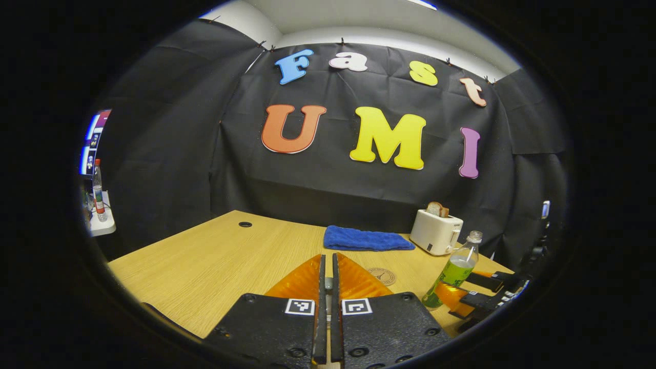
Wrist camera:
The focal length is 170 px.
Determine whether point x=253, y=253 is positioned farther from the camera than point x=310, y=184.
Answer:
nope
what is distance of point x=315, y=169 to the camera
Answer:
68.0 cm
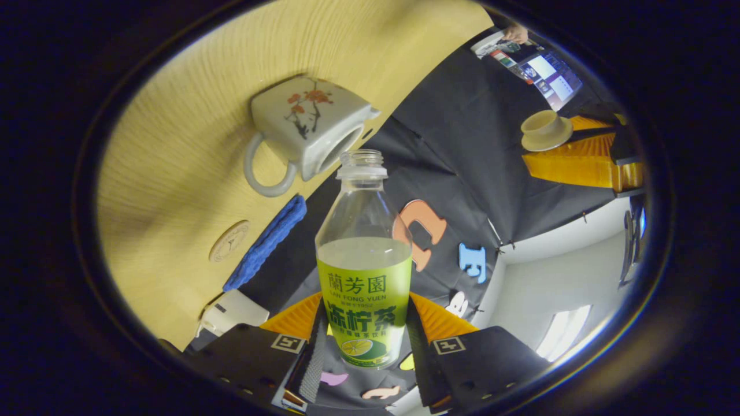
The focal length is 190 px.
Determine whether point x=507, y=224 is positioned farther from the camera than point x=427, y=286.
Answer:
yep
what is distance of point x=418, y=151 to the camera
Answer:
90.3 cm
